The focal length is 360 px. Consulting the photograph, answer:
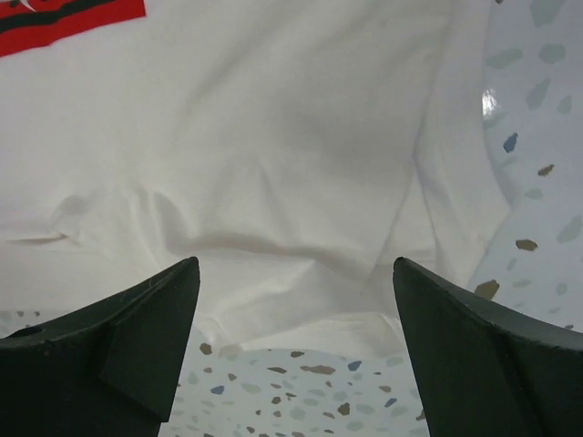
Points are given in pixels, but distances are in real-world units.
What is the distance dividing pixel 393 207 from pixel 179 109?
14.9cm

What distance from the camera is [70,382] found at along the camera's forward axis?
0.216 feet

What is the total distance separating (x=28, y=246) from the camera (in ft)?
0.996

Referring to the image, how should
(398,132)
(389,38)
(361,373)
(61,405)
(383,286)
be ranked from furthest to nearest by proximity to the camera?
(361,373) > (383,286) > (398,132) > (389,38) > (61,405)

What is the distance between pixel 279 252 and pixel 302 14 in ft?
0.506

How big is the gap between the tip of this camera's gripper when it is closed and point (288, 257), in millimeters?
117

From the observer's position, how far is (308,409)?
0.357 meters

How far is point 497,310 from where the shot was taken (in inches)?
3.52

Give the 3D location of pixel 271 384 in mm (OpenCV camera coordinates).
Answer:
(-26, 156, 346)

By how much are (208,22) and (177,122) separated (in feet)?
0.206

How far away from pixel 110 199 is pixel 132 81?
0.303ft

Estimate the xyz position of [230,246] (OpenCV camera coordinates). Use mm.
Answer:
(-52, 17, 270)

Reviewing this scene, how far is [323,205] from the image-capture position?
240 millimetres

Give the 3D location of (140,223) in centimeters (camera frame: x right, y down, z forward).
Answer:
(-12.1, -0.1, 27.2)

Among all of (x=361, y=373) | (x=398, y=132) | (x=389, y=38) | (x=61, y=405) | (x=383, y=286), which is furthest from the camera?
(x=361, y=373)

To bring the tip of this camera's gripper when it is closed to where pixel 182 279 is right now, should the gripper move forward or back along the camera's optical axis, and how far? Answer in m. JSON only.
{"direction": "back", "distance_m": 0.021}

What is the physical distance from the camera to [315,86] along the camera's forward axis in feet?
0.666

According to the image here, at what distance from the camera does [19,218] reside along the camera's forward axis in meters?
0.289

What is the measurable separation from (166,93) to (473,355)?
21.4 cm

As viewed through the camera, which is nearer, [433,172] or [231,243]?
[433,172]

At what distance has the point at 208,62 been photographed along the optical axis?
0.206 meters

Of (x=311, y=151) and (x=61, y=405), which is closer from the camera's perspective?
(x=61, y=405)

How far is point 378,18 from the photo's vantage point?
0.596 ft

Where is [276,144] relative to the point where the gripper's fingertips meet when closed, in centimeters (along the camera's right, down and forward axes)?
(-1.3, -6.8, 7.5)

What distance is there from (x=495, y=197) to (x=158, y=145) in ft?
0.713

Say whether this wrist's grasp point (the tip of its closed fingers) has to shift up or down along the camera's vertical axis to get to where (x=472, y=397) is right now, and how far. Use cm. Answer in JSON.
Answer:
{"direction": "down", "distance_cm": 2.3}

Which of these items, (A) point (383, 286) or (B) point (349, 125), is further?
(A) point (383, 286)
